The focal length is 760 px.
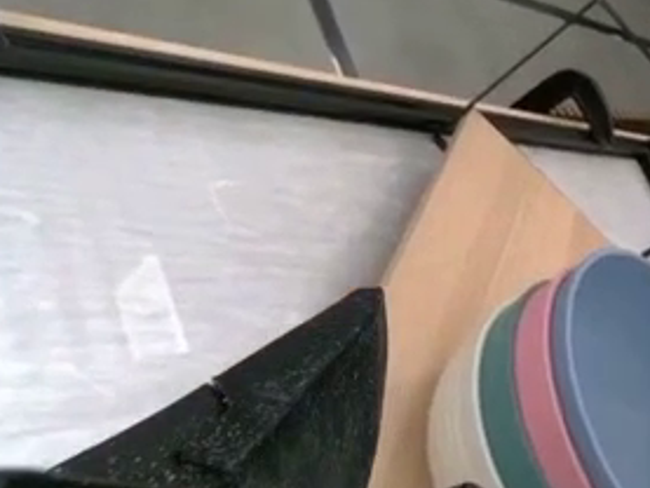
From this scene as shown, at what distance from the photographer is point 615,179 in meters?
0.777

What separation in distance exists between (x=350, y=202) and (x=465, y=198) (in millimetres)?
81

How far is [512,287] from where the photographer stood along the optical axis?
0.515 meters

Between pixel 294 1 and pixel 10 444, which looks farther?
pixel 294 1

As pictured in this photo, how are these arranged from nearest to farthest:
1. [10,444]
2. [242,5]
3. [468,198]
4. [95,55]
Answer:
1. [10,444]
2. [95,55]
3. [468,198]
4. [242,5]

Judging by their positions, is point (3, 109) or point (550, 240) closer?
point (3, 109)

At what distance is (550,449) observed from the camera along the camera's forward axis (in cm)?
29.8

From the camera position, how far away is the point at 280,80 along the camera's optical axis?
20.31 inches

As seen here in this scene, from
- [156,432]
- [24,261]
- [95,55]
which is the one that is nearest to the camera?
[156,432]

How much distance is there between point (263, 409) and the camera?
7.3 centimetres

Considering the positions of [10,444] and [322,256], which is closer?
[10,444]

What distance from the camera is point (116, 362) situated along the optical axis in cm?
38.2

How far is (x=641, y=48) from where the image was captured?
3.414 meters

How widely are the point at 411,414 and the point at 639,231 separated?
0.455m

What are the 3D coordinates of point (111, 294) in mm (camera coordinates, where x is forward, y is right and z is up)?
(396, -98, -23)

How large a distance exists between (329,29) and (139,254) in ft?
5.557

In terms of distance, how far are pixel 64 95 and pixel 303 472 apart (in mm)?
392

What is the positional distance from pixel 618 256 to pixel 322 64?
1.622m

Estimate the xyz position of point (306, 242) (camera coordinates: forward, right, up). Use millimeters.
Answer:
(482, -9, 1)

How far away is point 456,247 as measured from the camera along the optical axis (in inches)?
19.63

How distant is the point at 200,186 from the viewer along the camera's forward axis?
0.456m

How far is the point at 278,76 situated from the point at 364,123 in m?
0.084

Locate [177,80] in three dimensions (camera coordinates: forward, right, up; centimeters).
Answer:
(46.8, -8.3, 9.6)
